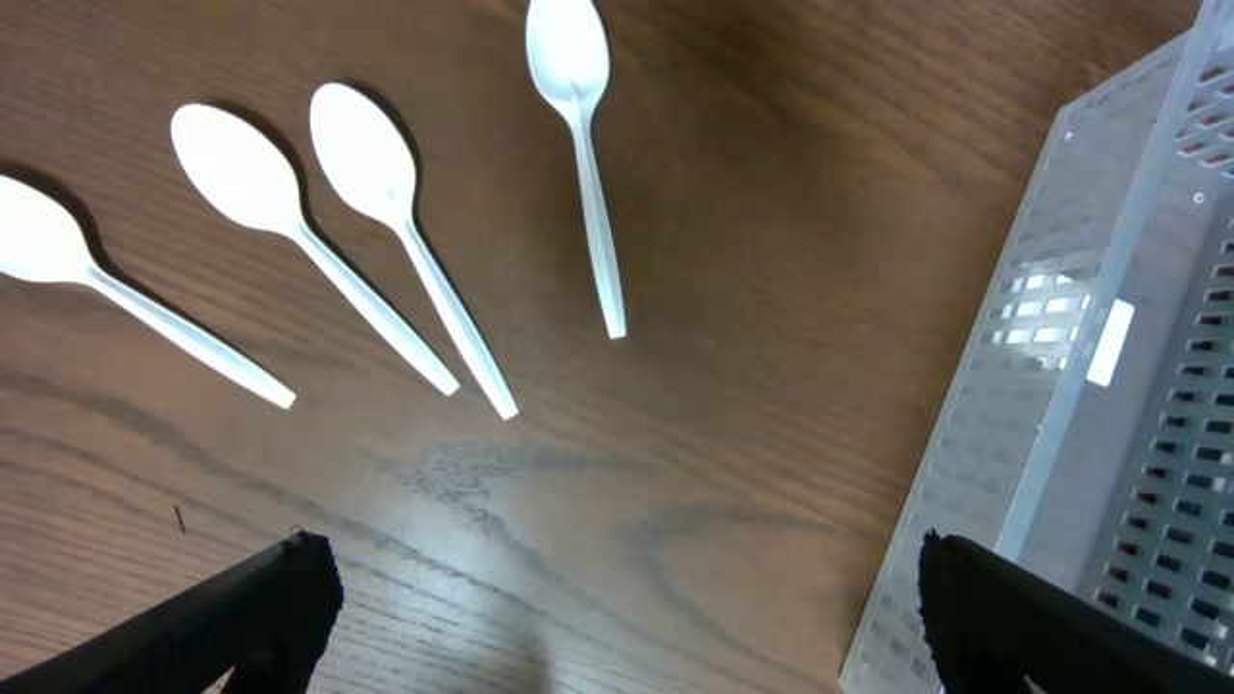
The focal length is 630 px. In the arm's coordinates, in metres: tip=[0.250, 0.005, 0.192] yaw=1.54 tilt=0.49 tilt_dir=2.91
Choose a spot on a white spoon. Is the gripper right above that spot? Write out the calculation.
White spoon: at (357, 141)
Going straight down, the gripper lands at: (573, 429)
Gap right in the picture ~ -0.100 m
Gap up in the picture ~ 0.131 m
Picture right, in the arm's axes = (cos(yaw), sin(yaw)) = (cos(1.54), sin(1.54)) = (0.031, 1.000)
Picture up, in the arm's axes = (-sin(yaw), cos(yaw)) = (-1.000, 0.031)
Move = gap right * picture right + gap up * picture up = -0.100 * (0.031, 1.000) + 0.131 * (-1.000, 0.031) = (-0.134, -0.096) m
Goal = tip + move = (0.250, 0.005) + (-0.134, -0.096) = (0.116, -0.091) m
Length of the move = sqrt((-0.134)**2 + (-0.096)**2) = 0.165 m
Lined up (within 0.02 m)? 0.165 >= 0.02, so no
